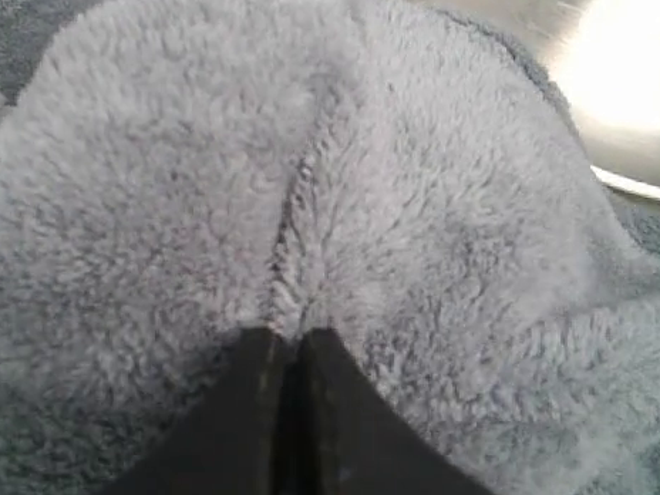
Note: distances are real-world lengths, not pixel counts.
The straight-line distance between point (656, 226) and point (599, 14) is 7.4 centimeters.
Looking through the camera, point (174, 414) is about 11.3 centimeters away.
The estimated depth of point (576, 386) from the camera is 13.9 centimeters.
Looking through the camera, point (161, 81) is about 11.7 centimeters away.
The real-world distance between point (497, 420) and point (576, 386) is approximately 1.9 centimeters.
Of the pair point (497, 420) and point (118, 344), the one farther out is point (497, 420).
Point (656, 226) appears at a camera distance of 20.7 centimeters.
